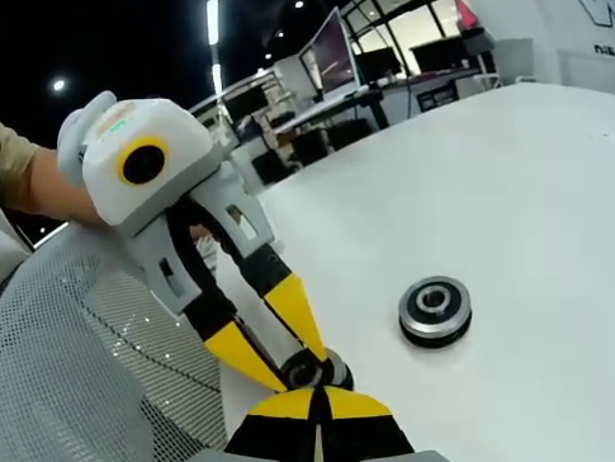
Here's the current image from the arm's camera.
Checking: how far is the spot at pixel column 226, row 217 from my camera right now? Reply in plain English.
The spot at pixel column 226, row 217 is at a depth of 14.8 cm.
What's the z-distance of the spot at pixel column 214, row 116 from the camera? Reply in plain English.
The depth of the spot at pixel column 214, row 116 is 391.2 cm.
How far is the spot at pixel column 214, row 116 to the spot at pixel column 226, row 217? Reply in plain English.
The distance from the spot at pixel column 214, row 116 to the spot at pixel column 226, row 217 is 445.2 cm.
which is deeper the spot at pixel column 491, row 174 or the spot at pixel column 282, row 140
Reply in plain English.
Out of the spot at pixel column 491, row 174 and the spot at pixel column 282, row 140, the one further from the camera is the spot at pixel column 282, row 140.
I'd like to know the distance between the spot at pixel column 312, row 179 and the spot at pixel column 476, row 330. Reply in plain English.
The distance of the spot at pixel column 312, row 179 from the spot at pixel column 476, row 330 is about 39.9 cm.
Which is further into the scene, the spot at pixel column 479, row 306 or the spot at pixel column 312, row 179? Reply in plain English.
Between the spot at pixel column 479, row 306 and the spot at pixel column 312, row 179, the one lying at greater depth is the spot at pixel column 312, row 179.
